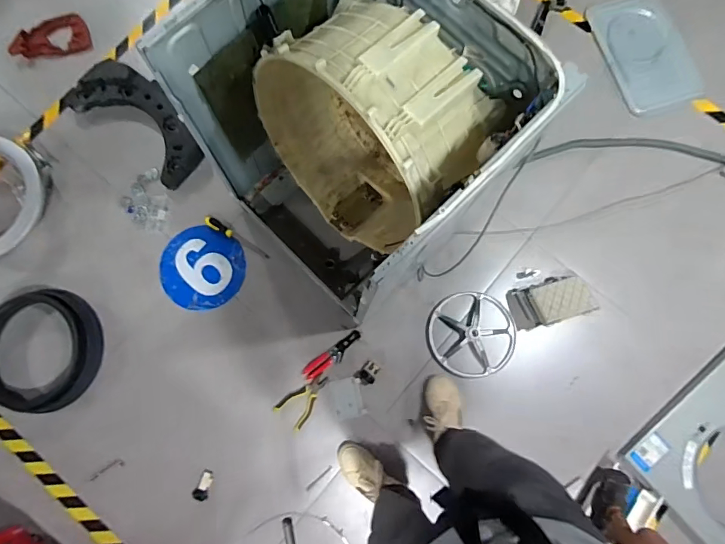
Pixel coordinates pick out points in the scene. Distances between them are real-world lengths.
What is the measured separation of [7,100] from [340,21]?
1.393 m

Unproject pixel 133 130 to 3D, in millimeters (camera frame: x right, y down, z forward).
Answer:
(-781, -483, 1485)

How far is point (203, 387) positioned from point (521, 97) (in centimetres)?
119.3

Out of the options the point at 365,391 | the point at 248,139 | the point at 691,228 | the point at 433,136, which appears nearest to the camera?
the point at 433,136

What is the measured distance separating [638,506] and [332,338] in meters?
0.982

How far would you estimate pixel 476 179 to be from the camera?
718mm

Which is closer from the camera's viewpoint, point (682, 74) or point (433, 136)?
point (433, 136)

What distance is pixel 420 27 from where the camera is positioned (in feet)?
2.790

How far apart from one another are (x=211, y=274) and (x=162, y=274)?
0.533 ft

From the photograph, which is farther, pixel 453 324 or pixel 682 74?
pixel 682 74

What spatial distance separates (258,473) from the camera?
1361 mm

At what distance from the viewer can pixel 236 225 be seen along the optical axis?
1476mm

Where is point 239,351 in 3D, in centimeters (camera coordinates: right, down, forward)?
(-39.5, 25.6, 141.9)

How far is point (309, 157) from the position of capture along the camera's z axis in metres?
1.258

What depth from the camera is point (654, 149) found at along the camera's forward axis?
154.1 centimetres

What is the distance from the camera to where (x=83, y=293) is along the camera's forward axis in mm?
1399

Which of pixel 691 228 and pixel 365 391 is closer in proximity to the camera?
pixel 365 391

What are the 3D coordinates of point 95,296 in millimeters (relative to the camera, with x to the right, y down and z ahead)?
(-869, 79, 1409)

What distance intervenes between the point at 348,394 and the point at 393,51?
971mm

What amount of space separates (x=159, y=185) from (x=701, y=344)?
5.958 feet

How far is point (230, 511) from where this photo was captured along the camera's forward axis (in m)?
1.337

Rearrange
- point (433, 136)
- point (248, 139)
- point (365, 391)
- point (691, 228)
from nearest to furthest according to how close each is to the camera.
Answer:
1. point (433, 136)
2. point (248, 139)
3. point (365, 391)
4. point (691, 228)

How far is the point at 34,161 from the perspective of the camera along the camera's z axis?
1385 millimetres
